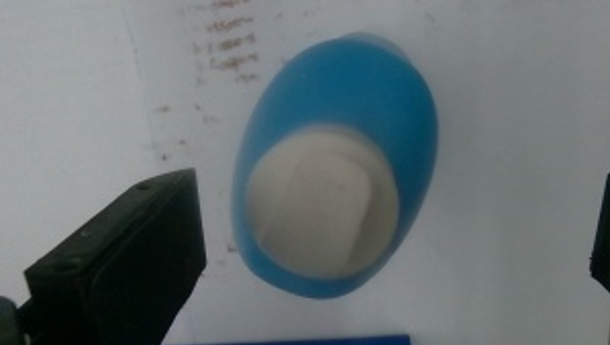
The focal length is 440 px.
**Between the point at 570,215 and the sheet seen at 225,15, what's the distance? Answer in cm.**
25.4 centimeters

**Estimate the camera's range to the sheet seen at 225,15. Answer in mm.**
269 millimeters

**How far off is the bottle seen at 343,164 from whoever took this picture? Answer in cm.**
8.5 centimeters

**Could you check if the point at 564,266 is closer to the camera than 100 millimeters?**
no

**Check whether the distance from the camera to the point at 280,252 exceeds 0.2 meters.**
no

